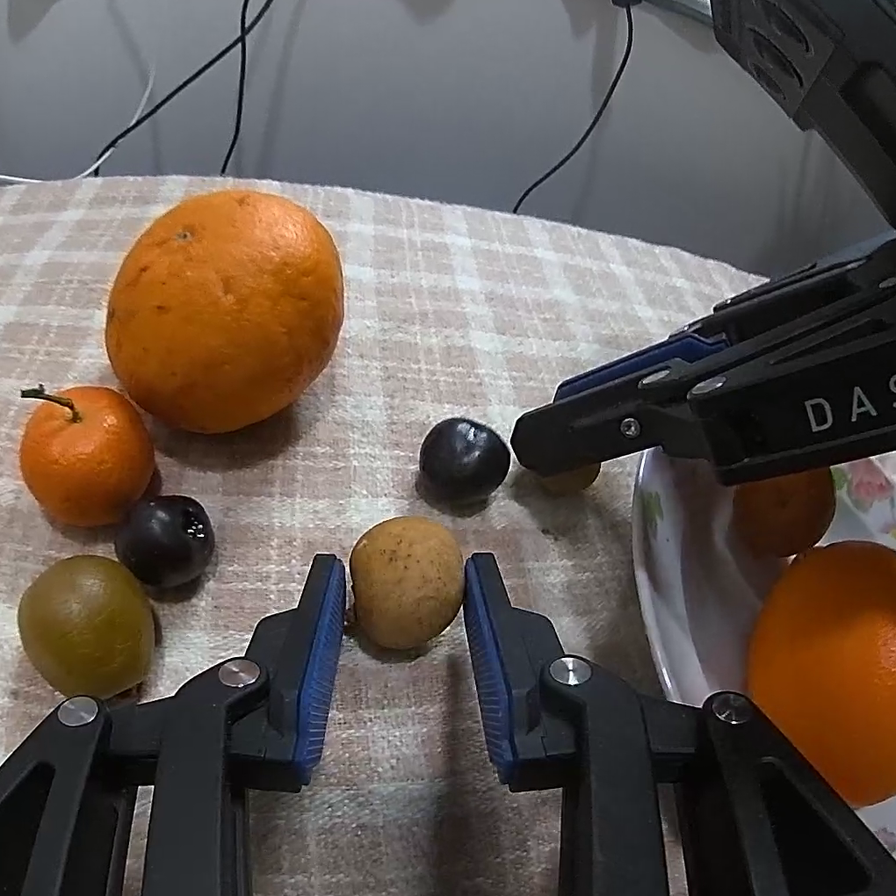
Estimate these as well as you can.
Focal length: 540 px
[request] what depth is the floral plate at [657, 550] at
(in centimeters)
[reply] It's 12.4 centimeters away.
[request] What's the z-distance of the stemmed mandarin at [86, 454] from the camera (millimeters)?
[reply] Somewhere near 113 millimeters.
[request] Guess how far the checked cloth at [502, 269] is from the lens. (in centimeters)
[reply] 25.0 centimeters.
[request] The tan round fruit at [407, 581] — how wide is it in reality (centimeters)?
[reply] I'd put it at 2.4 centimeters.
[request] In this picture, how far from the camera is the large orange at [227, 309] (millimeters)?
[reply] I'd say 121 millimeters.
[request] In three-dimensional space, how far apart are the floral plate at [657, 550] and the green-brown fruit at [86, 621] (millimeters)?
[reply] About 132 millimeters, straight-line.
